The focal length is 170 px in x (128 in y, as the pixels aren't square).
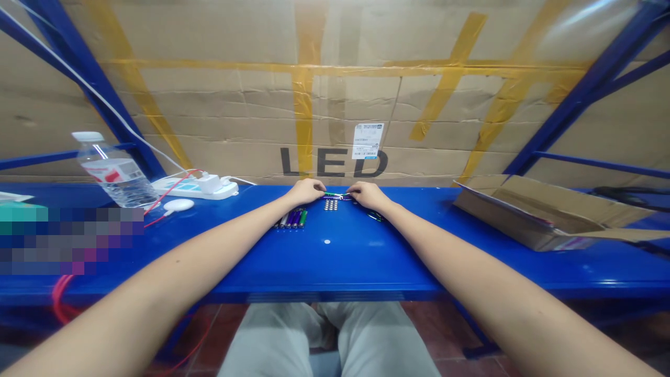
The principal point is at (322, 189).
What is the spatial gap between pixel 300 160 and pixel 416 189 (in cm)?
41.3

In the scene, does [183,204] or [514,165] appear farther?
[514,165]

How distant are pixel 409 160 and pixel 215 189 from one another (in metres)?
0.579

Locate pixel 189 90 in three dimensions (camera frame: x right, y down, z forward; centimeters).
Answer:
(-30.8, -30.4, 38.3)

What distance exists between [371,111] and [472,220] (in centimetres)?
43.1

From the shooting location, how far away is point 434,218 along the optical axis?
0.403 metres

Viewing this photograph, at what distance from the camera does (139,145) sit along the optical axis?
1.488 feet

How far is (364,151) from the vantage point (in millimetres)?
490

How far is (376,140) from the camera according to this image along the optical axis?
47.0cm

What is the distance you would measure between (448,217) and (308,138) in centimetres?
45.6

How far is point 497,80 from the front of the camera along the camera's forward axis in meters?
0.373

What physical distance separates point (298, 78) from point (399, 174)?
44.7cm

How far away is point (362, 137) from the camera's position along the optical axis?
0.465 metres

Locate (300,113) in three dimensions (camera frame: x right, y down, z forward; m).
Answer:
(-0.054, -0.255, 0.420)

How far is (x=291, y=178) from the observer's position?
0.548 meters

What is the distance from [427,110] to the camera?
0.413m

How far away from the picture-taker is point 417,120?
1.415ft

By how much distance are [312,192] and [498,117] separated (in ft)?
1.819

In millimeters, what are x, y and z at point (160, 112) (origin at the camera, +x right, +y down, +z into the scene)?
(-404, -253, 414)
